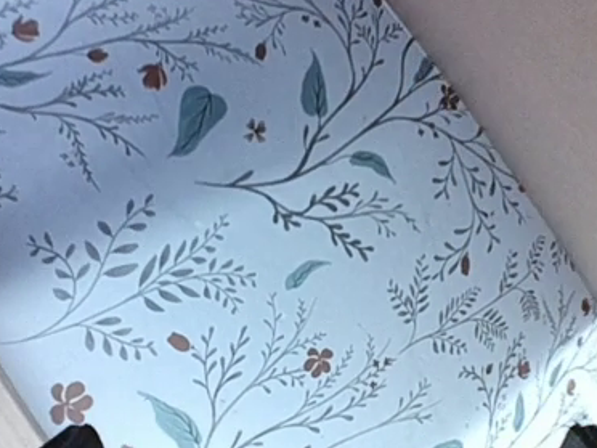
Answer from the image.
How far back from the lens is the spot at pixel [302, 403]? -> 224mm
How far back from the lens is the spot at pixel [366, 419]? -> 239mm
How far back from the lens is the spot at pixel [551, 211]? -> 283mm
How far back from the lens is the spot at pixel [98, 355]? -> 187mm
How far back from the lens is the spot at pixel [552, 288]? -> 319mm
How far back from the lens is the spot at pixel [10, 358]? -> 170mm
